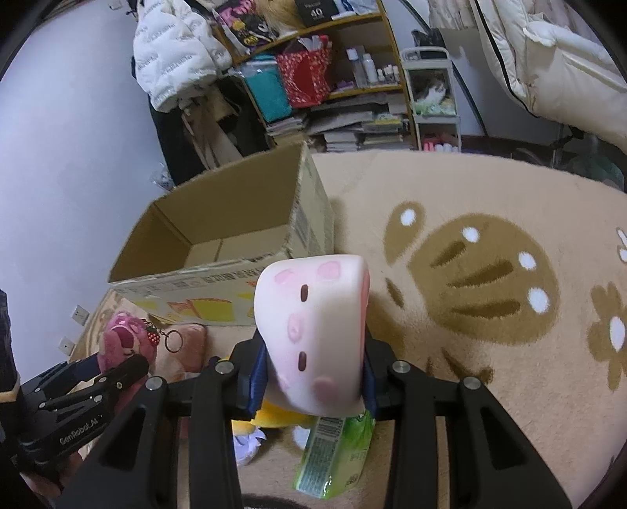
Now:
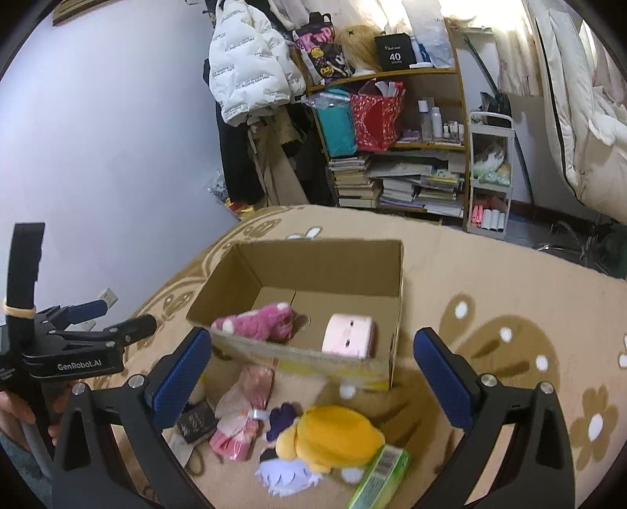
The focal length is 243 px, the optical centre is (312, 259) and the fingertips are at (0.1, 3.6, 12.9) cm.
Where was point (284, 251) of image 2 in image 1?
[194, 194]
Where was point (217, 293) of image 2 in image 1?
[138, 252]
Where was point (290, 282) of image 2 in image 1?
[214, 231]
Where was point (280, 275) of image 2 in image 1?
[201, 224]
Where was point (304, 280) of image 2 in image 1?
[224, 223]
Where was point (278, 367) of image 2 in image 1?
[205, 319]
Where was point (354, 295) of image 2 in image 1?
[279, 226]
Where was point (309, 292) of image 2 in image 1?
[235, 236]
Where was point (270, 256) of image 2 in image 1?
[185, 205]
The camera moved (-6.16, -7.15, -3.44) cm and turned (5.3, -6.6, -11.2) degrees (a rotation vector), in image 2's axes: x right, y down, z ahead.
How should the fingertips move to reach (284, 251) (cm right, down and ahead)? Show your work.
In image 1: (194, 194)
Lens distortion: too large to triangulate
Depth ≈ 33.5 cm
Right of the camera = (x − centre x) × depth / focal length = (284 − 312) × 33.5 / 243 = -3.9 cm
Down from the camera = (y − centre y) × depth / focal length = (251 − 259) × 33.5 / 243 = -1.1 cm
Offset = (right, down, depth) − fingertips = (-3.9, -1.1, 33.5) − (0.1, 3.6, 12.9) = (-4.0, -4.7, 20.6) cm
Between the fingers? no
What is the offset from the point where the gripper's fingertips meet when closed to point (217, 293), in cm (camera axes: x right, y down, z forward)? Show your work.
In image 1: (138, 252)
Lens distortion: too large to triangulate
Depth ≈ 32.4 cm
Right of the camera ≈ -13.5 cm
Down from the camera ≈ 4.7 cm
Offset = (right, down, depth) − fingertips = (-13.5, 4.7, 32.4) − (0.1, 3.6, 12.9) = (-13.6, 1.1, 19.5) cm
Between the fingers? no
